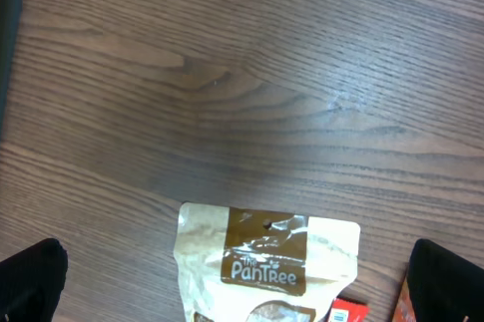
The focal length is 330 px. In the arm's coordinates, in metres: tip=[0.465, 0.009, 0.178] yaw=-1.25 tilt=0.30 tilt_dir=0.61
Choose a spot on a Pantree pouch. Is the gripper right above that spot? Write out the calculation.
Pantree pouch: at (266, 262)
Going straight down, the gripper lands at: (250, 147)
Gap right in the image: about 0.016 m
Gap up in the image: about -0.094 m
Image right, in the arm's axes = (cos(yaw), sin(yaw)) = (cos(-1.25), sin(-1.25)) = (0.315, -0.949)
Image up, in the arm's axes = (-sin(yaw), cos(yaw)) = (0.949, 0.315)
Move = gap right * image right + gap up * image up = 0.016 * (0.315, -0.949) + (-0.094) * (0.949, 0.315) = (-0.084, -0.045) m
New position = tip + move = (0.465, 0.009) + (-0.084, -0.045) = (0.381, -0.036) m
Distance to move = sqrt((-0.084)^2 + (-0.045)^2) = 0.095 m
Lined up (within 0.02 m)? 0.095 >= 0.02, so no
